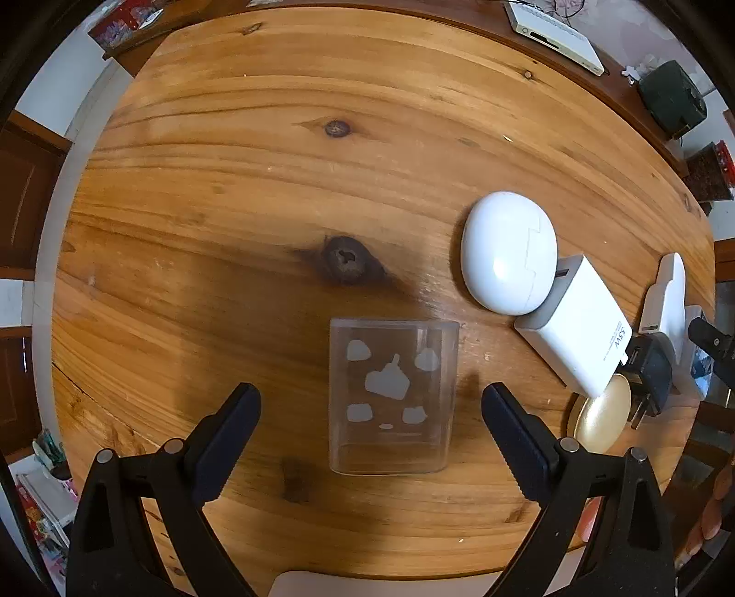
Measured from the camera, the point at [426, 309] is 12.1 centimeters away.
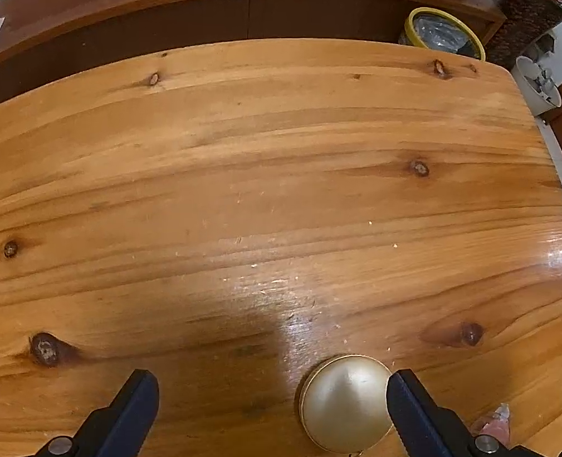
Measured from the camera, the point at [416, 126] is 22.6 centimeters away.
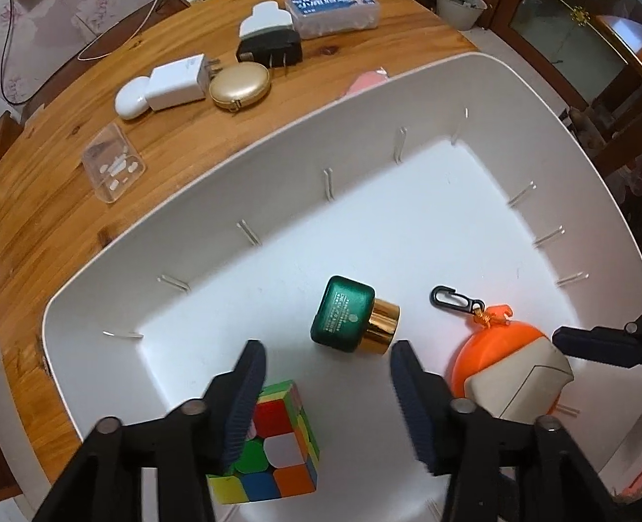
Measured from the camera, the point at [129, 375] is 15.8 centimeters away.
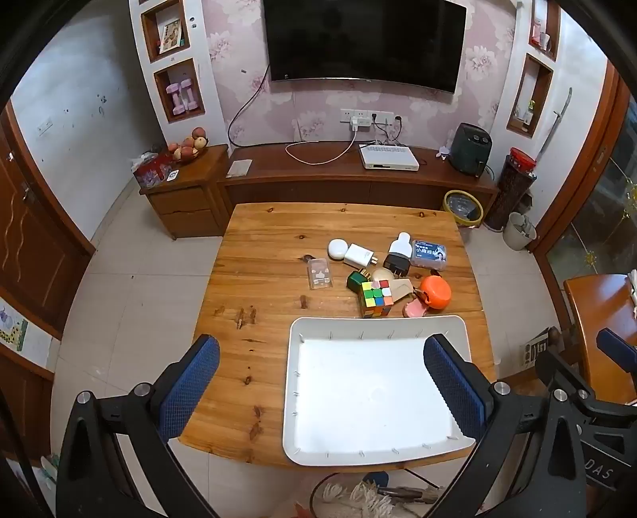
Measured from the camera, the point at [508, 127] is 106.6 centimeters away.
